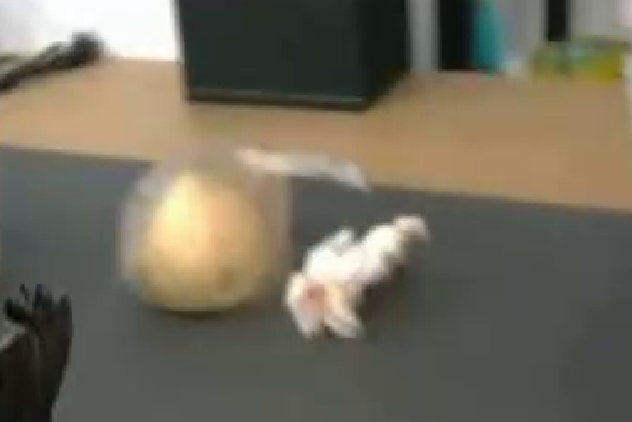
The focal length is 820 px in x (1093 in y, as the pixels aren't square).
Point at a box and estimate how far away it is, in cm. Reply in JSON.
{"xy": [294, 31], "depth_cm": 73.0}
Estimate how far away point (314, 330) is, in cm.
43.5
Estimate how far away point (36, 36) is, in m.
1.063
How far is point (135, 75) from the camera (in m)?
0.831
